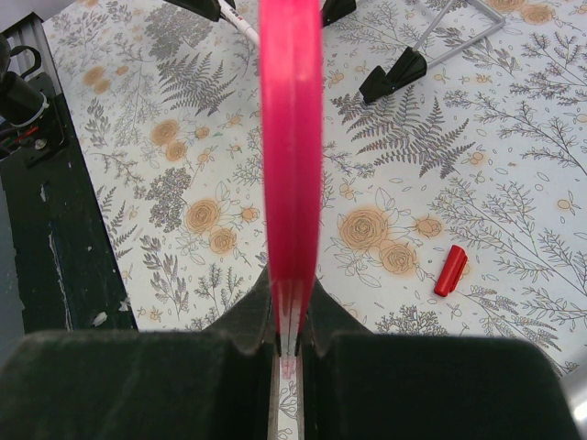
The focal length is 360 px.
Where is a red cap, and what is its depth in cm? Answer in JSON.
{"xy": [450, 269], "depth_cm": 28.5}
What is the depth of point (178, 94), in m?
0.48
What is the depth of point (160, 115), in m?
0.47
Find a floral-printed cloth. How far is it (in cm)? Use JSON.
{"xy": [183, 137], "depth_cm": 44.3}
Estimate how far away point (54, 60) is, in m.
0.61
